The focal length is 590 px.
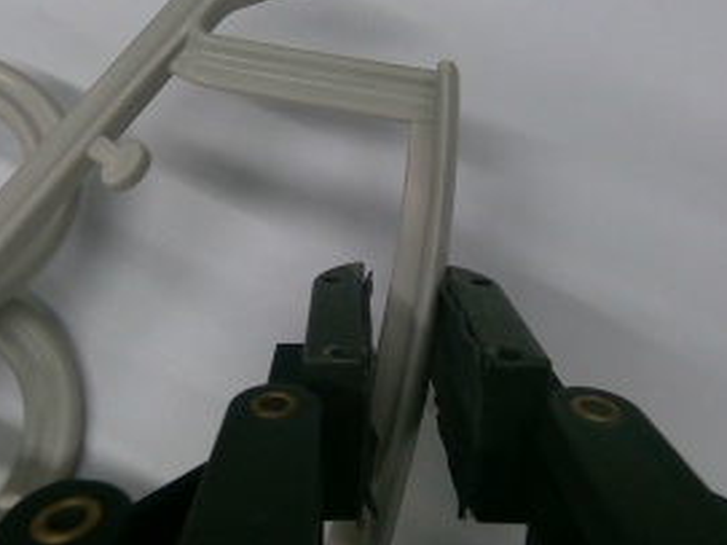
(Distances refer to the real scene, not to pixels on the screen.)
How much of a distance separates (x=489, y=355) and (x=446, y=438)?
19mm

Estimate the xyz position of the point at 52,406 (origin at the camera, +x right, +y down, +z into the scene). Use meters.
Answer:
(-0.067, 0.029, 0.123)

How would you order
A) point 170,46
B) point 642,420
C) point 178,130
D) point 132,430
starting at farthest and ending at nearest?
point 178,130 > point 132,430 > point 170,46 > point 642,420

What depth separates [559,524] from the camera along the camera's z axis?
0.215ft

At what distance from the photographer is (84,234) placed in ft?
0.454

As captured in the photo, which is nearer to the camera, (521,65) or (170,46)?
(170,46)

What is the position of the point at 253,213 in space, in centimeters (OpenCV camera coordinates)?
(-2.7, -1.4, 13.9)

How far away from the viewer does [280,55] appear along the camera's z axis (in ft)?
0.304

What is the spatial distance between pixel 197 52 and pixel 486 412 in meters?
0.071

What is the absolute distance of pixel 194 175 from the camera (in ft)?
0.468

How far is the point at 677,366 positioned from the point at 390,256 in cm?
6.6

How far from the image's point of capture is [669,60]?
0.488 feet

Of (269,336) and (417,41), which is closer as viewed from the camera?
(269,336)

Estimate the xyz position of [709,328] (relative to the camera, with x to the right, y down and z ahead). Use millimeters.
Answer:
(76, 12, 130)

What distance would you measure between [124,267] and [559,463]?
108mm

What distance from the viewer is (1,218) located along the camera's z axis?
0.085 meters

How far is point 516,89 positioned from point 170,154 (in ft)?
0.290

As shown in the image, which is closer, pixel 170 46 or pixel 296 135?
pixel 170 46

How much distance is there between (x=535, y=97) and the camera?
5.77 inches

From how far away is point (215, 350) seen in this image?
0.130 metres

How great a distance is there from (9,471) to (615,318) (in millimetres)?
137

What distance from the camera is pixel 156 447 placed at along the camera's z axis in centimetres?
12.5

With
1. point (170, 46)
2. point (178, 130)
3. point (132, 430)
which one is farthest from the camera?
point (178, 130)
